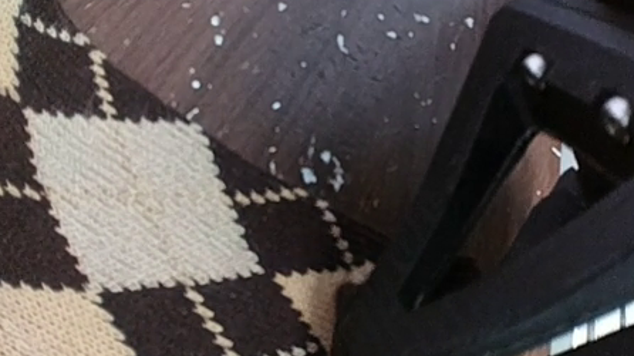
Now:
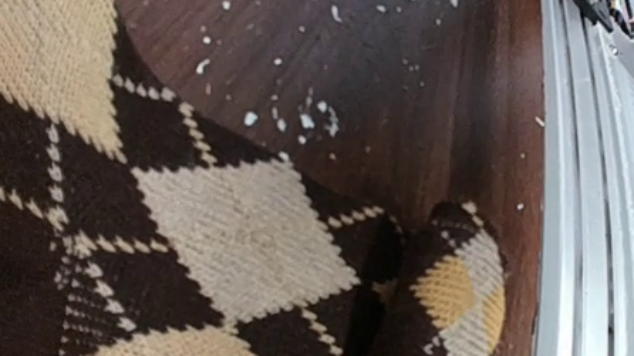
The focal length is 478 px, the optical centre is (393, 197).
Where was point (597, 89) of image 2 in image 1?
hidden
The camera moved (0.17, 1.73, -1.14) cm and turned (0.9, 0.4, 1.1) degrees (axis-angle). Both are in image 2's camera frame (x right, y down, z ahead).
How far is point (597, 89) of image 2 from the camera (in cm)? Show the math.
Match in image 1: hidden, so can't triangulate
Depth ≈ 29.2 cm
